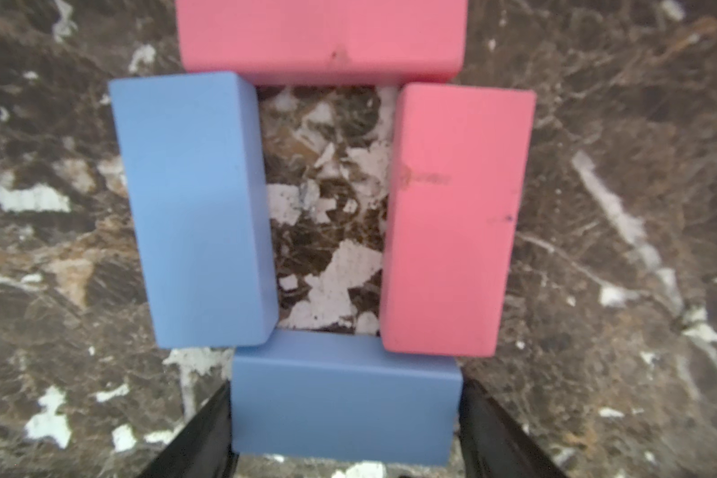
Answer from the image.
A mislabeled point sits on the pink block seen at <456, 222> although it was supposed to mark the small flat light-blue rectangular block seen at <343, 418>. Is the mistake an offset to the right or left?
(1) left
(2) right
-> 2
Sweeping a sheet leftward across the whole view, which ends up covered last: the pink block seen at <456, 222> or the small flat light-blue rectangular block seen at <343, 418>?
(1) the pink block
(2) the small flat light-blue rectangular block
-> 2
